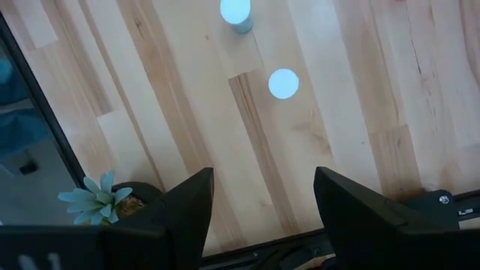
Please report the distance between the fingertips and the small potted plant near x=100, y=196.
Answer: 20.7 centimetres
